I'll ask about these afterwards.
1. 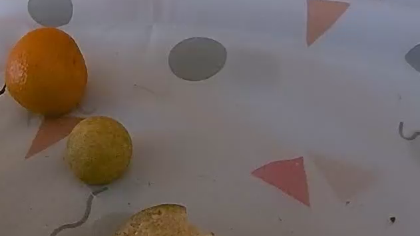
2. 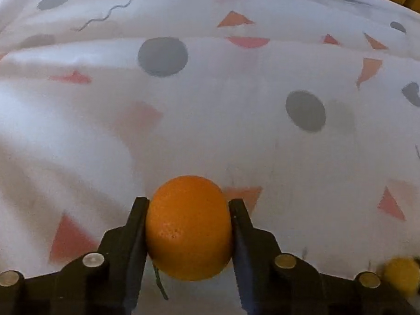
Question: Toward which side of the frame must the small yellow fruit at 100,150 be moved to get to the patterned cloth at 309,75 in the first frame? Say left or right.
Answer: right

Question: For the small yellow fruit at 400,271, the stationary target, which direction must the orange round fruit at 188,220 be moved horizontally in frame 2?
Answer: right

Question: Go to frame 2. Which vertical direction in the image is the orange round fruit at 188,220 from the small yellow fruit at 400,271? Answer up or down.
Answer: up

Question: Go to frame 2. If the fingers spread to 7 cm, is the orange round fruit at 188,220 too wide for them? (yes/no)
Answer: no

